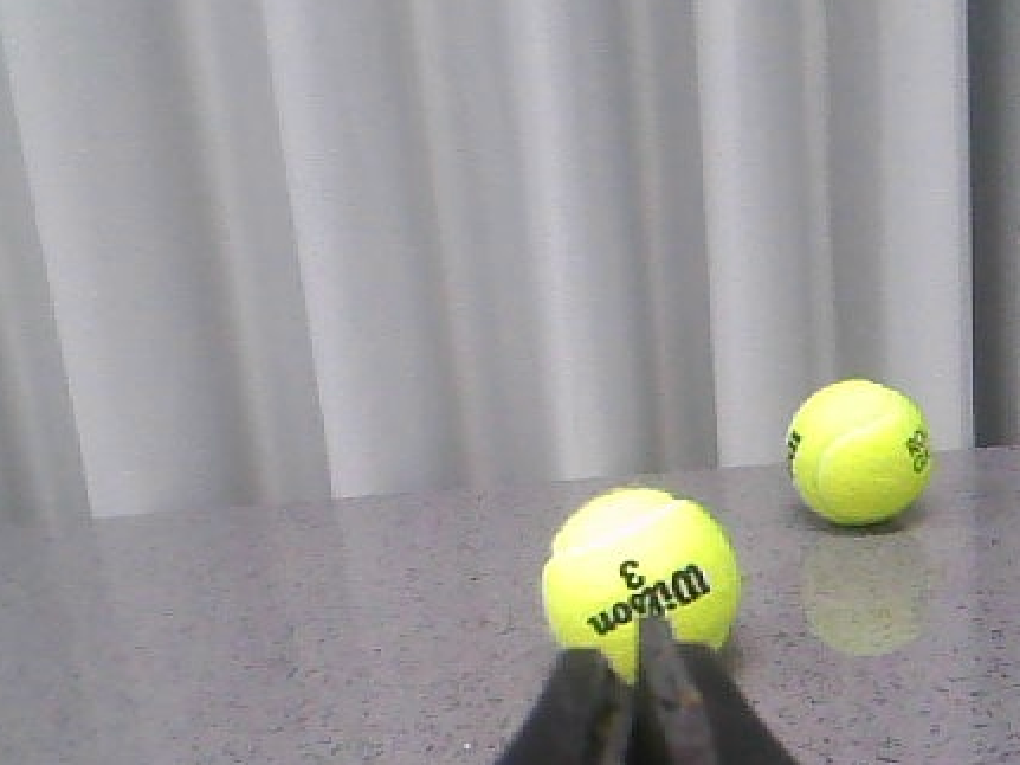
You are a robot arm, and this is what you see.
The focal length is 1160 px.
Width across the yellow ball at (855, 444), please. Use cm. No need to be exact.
6
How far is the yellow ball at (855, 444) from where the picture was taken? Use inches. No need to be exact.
20
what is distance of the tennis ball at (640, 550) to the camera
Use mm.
375
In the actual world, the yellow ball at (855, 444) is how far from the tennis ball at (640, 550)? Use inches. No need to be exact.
7
